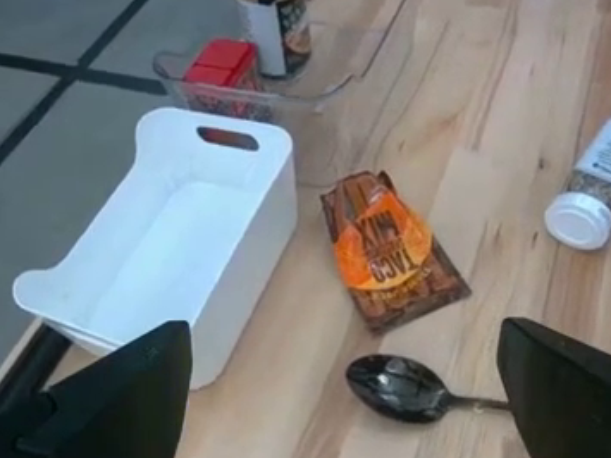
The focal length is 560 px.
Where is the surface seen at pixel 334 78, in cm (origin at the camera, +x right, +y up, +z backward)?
(3.0, 15.4, -57.6)

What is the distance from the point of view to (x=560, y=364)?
0.280 ft

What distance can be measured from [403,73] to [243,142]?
20.4 cm

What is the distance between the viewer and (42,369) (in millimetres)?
415

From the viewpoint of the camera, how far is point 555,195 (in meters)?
0.445

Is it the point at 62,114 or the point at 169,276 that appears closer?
the point at 169,276

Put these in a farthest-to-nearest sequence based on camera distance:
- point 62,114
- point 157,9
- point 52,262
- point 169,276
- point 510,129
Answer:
point 157,9, point 62,114, point 52,262, point 510,129, point 169,276

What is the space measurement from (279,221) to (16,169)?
1.855m

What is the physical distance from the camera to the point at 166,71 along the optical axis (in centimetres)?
46.2

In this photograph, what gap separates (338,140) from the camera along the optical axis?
1.710 feet

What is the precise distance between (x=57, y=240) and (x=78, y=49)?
1.057 m

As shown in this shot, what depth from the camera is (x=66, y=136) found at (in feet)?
6.665

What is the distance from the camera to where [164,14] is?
2434mm

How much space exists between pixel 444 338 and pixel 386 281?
6.1 centimetres

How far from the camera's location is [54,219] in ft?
5.863

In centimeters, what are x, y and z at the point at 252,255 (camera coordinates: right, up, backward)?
(-3.7, -1.9, -39.0)

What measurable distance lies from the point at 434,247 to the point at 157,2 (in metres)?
2.434

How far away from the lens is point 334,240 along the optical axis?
43.6cm

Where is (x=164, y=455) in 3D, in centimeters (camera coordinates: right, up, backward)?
(-2.3, -3.7, -9.0)

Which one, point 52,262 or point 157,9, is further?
point 157,9

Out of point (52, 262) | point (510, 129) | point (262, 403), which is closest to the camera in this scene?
point (262, 403)

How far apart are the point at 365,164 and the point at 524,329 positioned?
0.406m

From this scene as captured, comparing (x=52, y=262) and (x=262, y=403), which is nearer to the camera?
(x=262, y=403)
